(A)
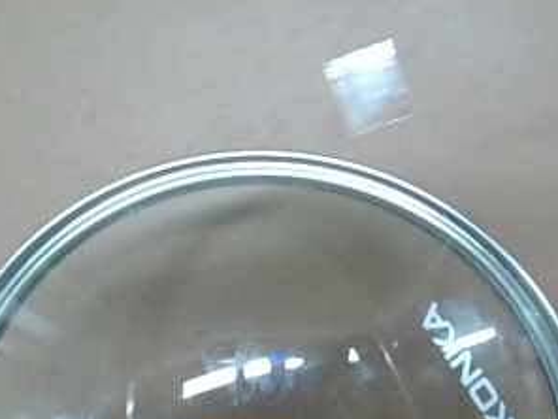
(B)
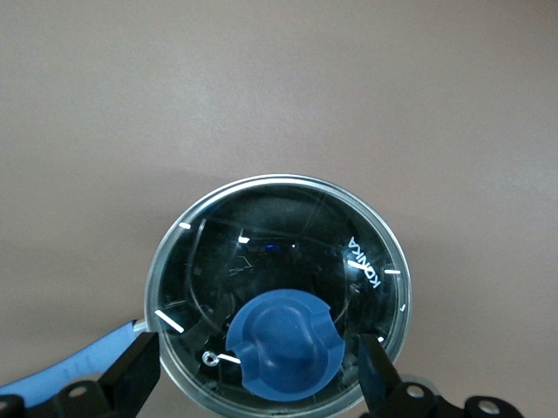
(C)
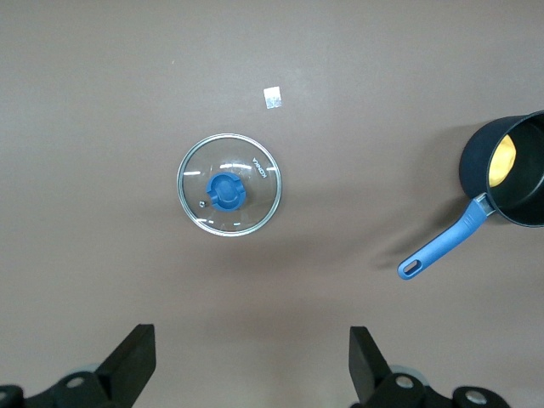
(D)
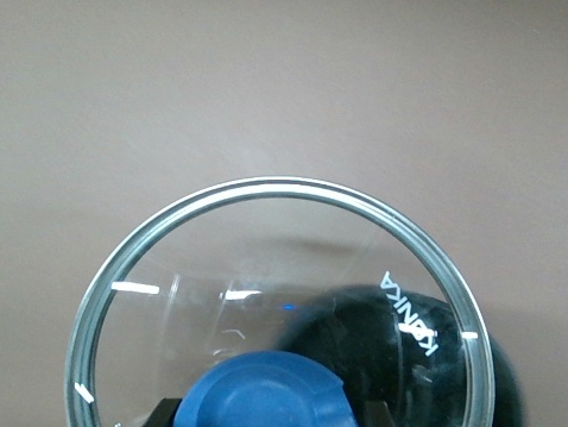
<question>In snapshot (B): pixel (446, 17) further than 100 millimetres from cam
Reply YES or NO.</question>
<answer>YES</answer>
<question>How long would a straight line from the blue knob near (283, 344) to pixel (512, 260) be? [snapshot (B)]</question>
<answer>approximately 263 millimetres</answer>
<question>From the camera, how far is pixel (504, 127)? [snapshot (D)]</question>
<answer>approximately 347 millimetres</answer>
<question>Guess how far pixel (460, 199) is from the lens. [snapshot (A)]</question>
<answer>approximately 283 millimetres</answer>
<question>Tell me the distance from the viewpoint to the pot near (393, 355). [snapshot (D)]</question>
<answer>approximately 266 millimetres</answer>
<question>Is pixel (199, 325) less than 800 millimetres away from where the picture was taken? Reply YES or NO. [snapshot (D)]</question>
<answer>YES</answer>
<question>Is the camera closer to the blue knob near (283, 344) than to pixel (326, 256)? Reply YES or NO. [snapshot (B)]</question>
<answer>YES</answer>
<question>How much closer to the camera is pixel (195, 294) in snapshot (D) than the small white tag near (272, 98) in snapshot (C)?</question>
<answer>178 millimetres</answer>
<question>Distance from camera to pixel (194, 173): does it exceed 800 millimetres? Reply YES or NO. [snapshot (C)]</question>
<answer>NO</answer>
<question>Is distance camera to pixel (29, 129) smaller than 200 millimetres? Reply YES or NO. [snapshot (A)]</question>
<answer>NO</answer>
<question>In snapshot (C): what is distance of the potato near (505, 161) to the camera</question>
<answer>approximately 536 millimetres</answer>
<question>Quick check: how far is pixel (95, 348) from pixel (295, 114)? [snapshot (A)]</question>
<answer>approximately 116 millimetres</answer>
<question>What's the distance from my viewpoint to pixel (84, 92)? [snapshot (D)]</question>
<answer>approximately 361 millimetres</answer>
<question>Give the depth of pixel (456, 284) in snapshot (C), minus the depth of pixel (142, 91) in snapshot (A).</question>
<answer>308 millimetres</answer>
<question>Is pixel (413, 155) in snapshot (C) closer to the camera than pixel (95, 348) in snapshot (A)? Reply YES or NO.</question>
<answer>NO</answer>
